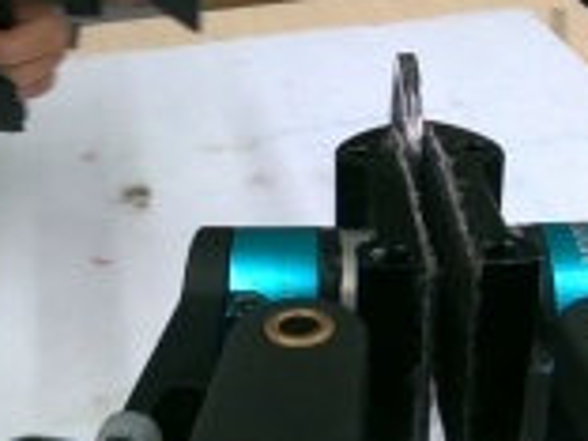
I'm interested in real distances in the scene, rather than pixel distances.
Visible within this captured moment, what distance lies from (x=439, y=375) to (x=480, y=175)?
0.077 feet

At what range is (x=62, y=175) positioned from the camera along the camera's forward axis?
501 mm

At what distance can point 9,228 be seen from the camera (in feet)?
1.522

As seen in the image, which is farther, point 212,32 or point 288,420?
point 212,32

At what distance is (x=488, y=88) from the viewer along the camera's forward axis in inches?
22.48

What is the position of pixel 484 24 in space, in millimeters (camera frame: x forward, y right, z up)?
(645, 154, 158)

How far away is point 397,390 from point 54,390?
0.320m

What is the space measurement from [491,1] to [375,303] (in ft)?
2.259

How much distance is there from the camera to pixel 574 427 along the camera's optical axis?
0.073 metres

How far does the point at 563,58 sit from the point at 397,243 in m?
0.565

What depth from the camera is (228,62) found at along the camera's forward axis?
0.603 m

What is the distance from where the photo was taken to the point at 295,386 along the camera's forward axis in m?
0.064

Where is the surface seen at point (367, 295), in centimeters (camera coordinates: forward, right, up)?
(8.2, 0.7, -0.7)

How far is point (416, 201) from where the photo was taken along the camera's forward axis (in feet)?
0.308

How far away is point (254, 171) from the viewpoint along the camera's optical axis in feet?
1.641

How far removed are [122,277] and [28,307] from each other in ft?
0.157

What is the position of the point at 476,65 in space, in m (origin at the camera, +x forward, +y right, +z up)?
(0.596, 0.136, 0.115)

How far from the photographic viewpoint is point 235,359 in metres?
0.067

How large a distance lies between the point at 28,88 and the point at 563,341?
36.9 centimetres
